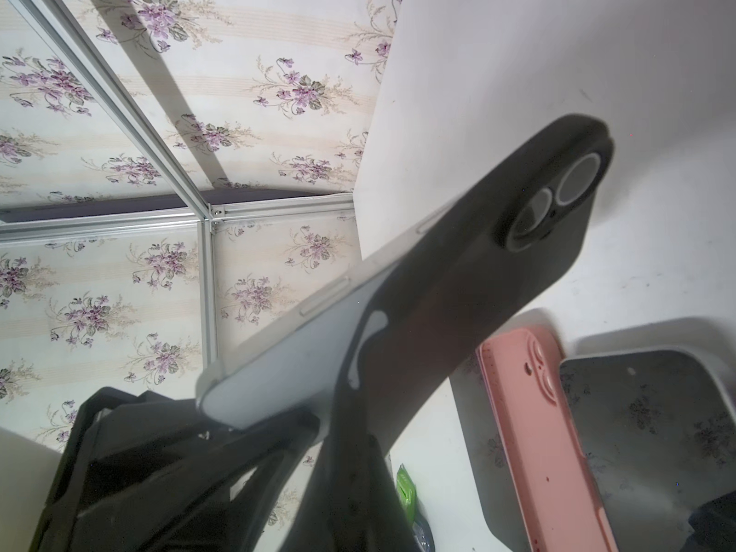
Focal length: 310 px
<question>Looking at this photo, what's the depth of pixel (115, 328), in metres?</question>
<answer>Approximately 0.692 metres.</answer>
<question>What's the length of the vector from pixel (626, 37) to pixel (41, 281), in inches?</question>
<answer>Approximately 40.9 inches.</answer>
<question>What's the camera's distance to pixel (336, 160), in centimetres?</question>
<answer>Approximately 69.2 centimetres.</answer>
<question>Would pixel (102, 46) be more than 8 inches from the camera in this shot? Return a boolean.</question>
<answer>True</answer>
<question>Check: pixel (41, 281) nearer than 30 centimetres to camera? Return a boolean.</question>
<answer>False</answer>
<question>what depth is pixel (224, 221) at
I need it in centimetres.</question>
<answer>Approximately 77.5 centimetres.</answer>
